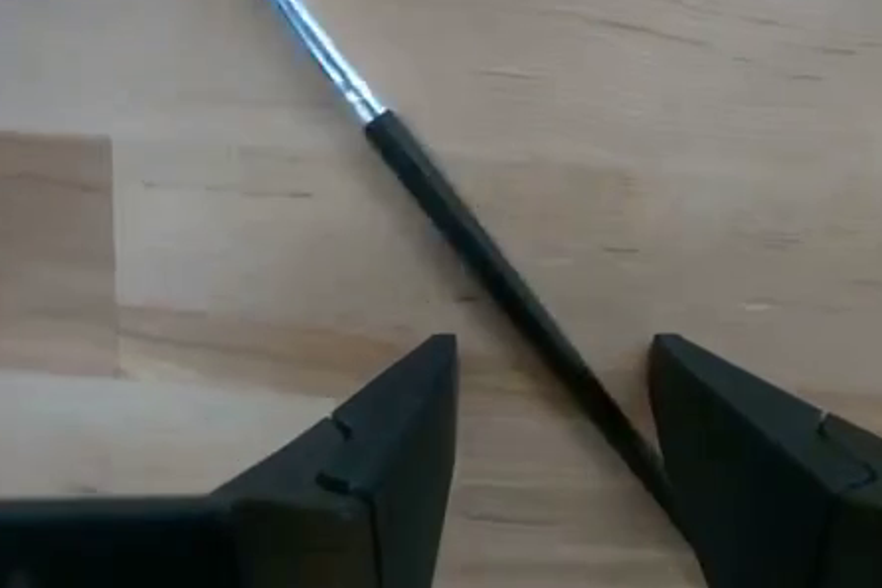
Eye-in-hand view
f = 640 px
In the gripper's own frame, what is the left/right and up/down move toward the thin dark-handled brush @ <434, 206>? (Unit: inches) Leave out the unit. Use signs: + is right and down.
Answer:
(-0.9, -1.0)
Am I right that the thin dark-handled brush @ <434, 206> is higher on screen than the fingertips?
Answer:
yes
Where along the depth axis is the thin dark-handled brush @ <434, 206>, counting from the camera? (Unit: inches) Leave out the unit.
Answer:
4.2
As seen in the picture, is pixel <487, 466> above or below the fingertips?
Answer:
below
